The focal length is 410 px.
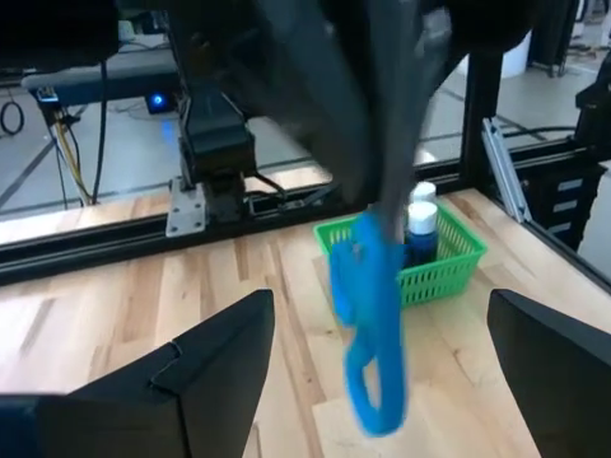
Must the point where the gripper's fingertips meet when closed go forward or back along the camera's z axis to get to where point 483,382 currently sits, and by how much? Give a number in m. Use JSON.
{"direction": "forward", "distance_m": 0.220}

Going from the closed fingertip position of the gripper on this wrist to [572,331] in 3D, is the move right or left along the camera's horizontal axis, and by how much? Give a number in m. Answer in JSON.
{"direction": "right", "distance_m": 0.030}

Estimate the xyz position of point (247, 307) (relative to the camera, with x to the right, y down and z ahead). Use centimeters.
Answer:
(-1.3, 1.8, 9.4)

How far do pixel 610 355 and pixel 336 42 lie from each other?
0.266ft

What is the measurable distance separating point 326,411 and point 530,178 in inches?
19.45

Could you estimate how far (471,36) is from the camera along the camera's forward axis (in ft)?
0.508

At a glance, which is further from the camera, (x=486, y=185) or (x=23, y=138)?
(x=23, y=138)

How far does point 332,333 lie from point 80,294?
30.0cm

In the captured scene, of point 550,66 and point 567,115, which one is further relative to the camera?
point 550,66

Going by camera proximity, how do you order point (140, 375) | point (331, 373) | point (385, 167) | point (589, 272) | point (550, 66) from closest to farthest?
1. point (140, 375)
2. point (385, 167)
3. point (331, 373)
4. point (589, 272)
5. point (550, 66)

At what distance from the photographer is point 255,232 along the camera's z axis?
56.1 centimetres

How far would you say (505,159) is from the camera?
0.534 meters

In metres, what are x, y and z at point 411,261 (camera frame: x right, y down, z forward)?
(0.103, 0.031, 0.391)

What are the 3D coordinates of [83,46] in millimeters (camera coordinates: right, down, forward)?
(-67, -55, 132)

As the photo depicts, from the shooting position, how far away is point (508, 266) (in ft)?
1.458

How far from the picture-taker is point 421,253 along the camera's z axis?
387 millimetres

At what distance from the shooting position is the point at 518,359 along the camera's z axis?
3.44 inches

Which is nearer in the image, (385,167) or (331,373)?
(385,167)

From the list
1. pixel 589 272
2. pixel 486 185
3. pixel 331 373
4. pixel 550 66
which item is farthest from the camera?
pixel 550 66

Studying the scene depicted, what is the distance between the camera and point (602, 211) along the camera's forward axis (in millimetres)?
1874

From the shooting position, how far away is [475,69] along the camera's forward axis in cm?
51.3

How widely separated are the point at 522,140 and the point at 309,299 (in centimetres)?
50.2

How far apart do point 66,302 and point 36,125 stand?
4.265 m

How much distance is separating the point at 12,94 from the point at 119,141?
2082mm

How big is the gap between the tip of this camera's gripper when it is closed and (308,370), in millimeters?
276

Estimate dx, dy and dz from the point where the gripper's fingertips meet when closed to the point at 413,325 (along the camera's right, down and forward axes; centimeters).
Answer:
(8.4, 7.3, 28.3)

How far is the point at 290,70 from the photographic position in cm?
9.3
